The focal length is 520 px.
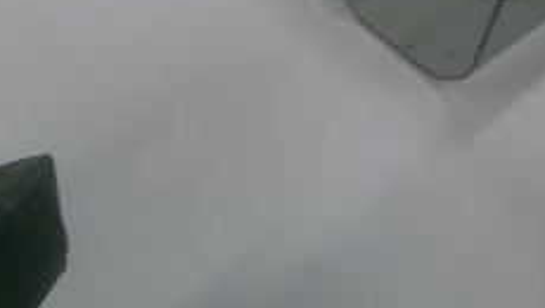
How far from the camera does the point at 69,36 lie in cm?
19.4

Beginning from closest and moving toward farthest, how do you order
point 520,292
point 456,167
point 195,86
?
point 520,292 < point 456,167 < point 195,86

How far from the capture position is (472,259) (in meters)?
0.143

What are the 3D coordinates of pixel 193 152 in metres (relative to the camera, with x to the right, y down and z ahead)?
(-0.026, 0.000, 0.164)

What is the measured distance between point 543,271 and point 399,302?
1.57 inches

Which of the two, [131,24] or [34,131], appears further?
[131,24]

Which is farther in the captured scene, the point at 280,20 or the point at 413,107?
the point at 280,20

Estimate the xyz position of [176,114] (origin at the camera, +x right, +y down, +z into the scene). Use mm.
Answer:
(-33, -13, 172)

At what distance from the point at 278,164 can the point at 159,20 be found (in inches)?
3.13

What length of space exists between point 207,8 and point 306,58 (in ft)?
0.153

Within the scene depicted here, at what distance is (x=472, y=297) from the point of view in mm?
137

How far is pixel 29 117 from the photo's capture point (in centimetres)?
17.4

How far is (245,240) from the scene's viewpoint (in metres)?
0.148

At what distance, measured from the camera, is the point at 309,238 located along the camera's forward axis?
0.485 ft

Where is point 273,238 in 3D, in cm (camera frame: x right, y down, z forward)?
(0.0, 2.4, 14.8)

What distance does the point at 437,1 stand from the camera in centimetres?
15.1

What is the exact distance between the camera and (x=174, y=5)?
20.0cm

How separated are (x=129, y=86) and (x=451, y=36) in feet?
0.353

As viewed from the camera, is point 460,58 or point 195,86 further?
point 195,86

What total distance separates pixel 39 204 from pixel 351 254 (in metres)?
0.089

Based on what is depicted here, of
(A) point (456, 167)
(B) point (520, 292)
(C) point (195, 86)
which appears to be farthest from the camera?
(C) point (195, 86)

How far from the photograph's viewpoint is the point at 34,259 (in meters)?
0.079

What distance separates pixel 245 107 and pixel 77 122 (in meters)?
0.057
